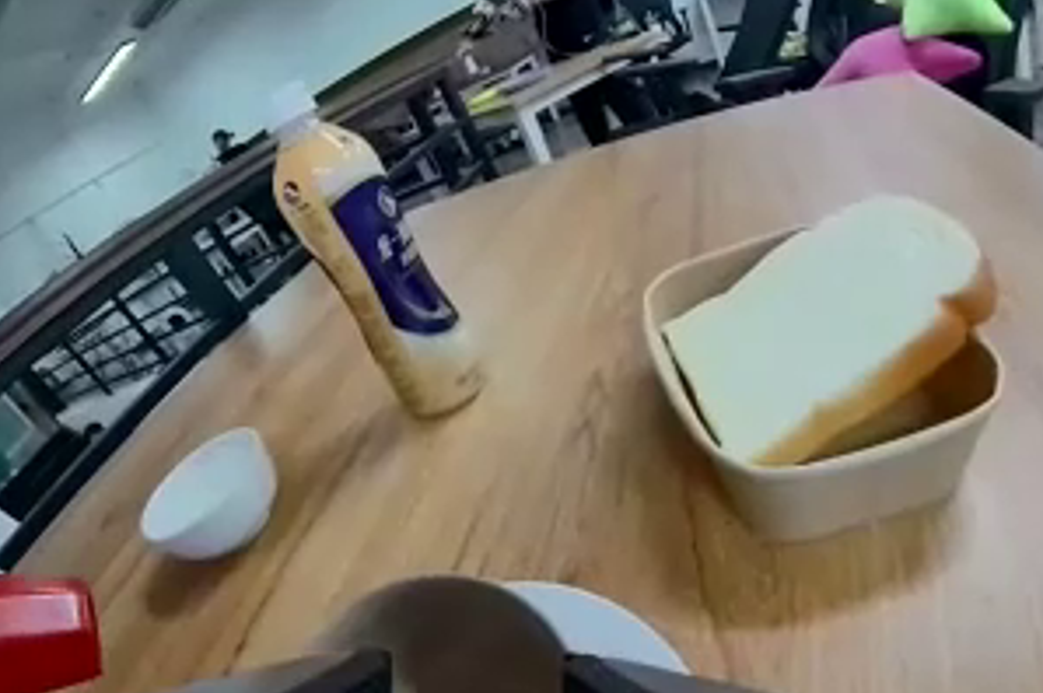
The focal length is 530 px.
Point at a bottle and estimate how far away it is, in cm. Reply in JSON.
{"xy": [327, 180], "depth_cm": 26.4}
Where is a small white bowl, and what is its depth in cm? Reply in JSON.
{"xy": [187, 498], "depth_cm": 34.7}
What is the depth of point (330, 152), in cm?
26.5
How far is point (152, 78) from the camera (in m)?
4.753
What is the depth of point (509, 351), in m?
0.384
